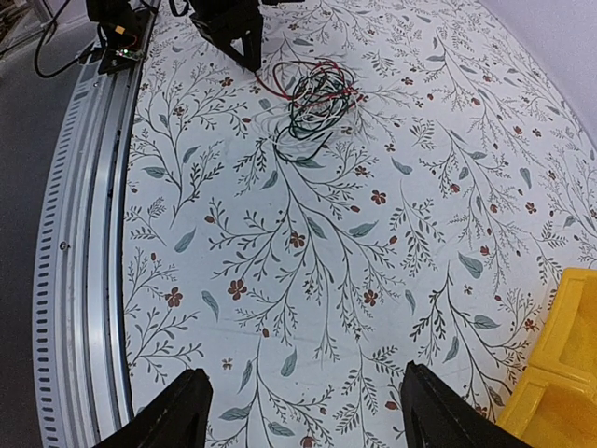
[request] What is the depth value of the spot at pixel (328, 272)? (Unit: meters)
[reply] 0.292
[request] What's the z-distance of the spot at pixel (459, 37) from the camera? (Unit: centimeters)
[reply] 45.3
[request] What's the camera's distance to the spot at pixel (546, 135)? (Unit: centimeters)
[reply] 36.5
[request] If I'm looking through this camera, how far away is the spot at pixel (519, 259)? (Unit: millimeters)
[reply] 292
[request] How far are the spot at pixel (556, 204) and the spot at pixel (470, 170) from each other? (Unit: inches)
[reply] 5.4
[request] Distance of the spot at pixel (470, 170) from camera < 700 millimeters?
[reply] yes
